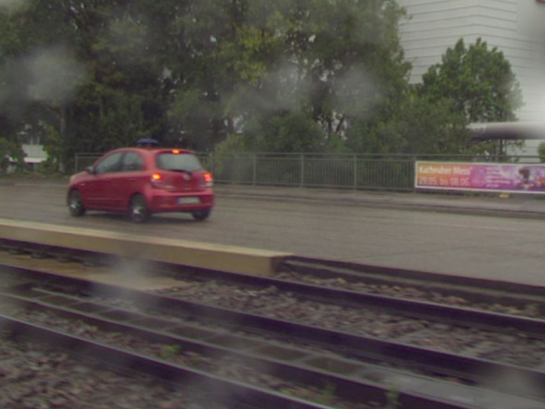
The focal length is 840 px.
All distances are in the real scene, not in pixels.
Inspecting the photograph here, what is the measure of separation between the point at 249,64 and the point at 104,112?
6812 mm

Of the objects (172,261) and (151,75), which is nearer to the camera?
(172,261)

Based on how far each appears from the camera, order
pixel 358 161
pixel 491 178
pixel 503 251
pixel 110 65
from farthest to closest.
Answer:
pixel 110 65
pixel 358 161
pixel 491 178
pixel 503 251

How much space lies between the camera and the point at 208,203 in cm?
1557

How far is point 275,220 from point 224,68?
25.2m

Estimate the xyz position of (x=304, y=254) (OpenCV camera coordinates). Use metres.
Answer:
(0.45, 0.66, 11.61)

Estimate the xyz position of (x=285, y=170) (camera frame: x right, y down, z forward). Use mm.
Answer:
(497, -1257, 31907)

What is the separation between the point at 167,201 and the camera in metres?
16.0

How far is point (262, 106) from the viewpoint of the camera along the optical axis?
126 ft

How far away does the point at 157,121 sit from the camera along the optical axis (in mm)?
39328

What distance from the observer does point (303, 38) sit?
128 feet

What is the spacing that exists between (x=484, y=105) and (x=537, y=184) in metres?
24.9

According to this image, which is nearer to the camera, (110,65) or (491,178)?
(491,178)

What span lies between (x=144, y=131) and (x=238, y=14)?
295 inches

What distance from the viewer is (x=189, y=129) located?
41466mm

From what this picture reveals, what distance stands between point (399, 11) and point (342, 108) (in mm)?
4635

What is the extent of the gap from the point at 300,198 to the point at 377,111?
10035 millimetres

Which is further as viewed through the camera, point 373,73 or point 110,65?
point 110,65

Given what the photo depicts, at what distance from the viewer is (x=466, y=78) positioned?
151 feet

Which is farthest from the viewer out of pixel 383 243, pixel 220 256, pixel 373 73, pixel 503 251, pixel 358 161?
pixel 373 73

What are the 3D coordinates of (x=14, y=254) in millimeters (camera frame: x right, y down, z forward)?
(-3872, 706, 13012)

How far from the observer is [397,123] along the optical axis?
32665mm

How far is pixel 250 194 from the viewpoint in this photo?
638 inches
